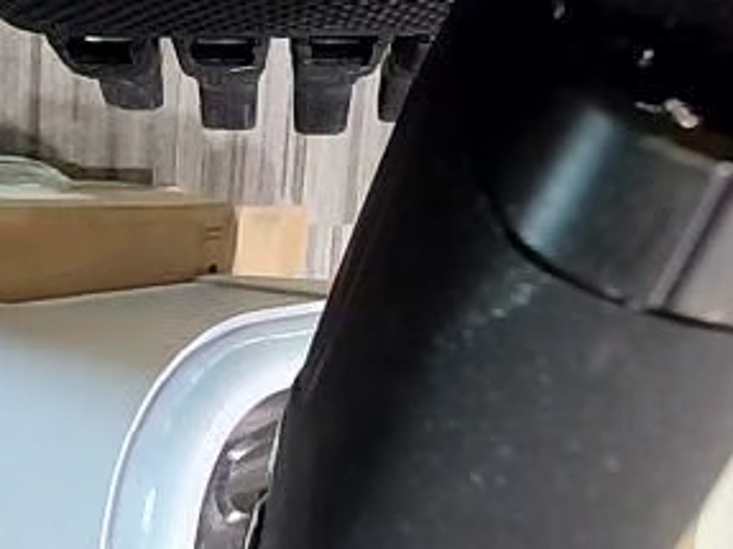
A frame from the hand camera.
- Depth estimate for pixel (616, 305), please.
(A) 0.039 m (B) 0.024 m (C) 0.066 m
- C
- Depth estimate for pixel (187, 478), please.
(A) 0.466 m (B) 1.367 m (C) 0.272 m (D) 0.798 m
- C
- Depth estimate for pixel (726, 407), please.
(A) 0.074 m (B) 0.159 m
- A
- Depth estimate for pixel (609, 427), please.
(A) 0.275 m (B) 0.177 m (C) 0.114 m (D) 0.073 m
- D
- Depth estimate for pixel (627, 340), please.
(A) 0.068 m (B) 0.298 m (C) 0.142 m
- A
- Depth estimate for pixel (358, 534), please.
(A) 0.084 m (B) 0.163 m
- A
